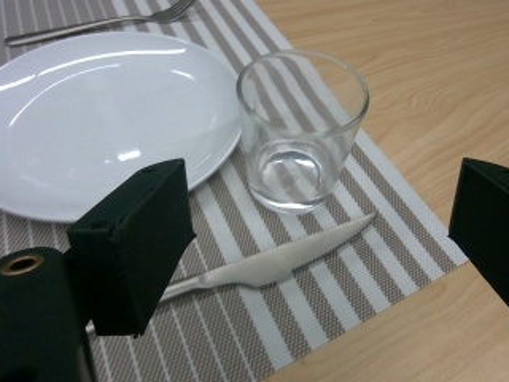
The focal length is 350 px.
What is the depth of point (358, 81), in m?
0.206
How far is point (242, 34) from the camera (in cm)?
36.9
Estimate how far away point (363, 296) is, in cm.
21.4
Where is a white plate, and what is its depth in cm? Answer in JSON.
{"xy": [85, 120], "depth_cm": 27.1}
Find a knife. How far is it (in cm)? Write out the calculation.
Position in the image: (272, 258)
Edge pixels: (265, 250), (276, 283)
Apparent size = sqrt((276 - 265)^2 + (283 - 250)^2) = 35 px
Physical size ≈ 2.2 cm
Distance from the camera = focal length * physical size / apparent size = 350 * 2.2 / 35 = 22.0 cm
